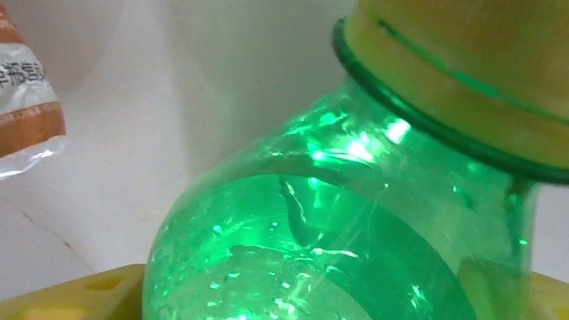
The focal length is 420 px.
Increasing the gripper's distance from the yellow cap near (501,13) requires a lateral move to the left.
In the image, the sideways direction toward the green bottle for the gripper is right.
